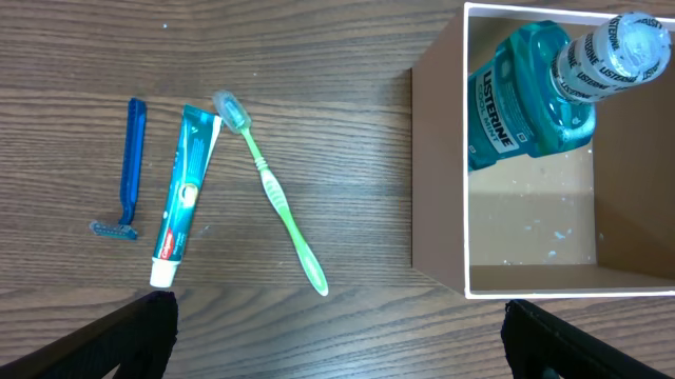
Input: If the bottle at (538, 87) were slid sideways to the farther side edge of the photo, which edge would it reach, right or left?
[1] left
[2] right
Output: 1
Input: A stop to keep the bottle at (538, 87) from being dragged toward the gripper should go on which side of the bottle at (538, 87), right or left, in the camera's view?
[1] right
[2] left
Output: 2
